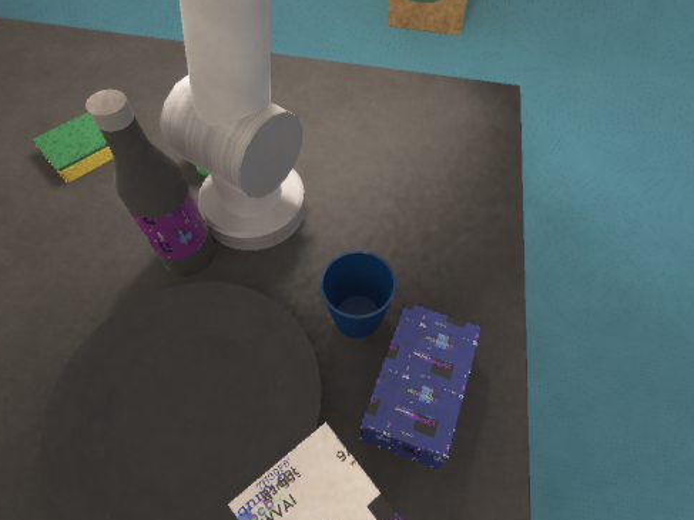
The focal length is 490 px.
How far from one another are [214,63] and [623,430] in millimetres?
1105

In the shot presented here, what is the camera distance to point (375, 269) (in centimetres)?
51.7

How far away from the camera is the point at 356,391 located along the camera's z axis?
513mm

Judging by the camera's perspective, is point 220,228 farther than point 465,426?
Yes

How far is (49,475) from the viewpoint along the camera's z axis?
0.46 meters

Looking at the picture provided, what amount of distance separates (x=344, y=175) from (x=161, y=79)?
33.4 cm

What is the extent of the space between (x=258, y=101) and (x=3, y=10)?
1.94 metres

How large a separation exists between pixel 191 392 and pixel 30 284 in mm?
236

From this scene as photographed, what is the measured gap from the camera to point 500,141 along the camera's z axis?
2.262 ft

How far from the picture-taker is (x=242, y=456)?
1.576 ft

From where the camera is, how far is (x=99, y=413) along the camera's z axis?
19.74 inches

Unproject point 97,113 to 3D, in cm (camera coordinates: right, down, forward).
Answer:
(-19.2, -11.4, 39.6)

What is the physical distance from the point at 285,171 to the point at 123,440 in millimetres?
308

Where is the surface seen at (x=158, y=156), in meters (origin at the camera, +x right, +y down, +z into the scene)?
(-0.169, -0.094, 0.458)

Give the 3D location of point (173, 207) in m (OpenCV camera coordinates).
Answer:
(-0.166, -0.051, 0.487)

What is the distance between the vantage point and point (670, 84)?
1.64 metres

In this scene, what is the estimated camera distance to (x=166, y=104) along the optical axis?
1.610 ft

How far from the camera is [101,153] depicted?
2.166ft

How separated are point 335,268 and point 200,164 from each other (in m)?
0.17
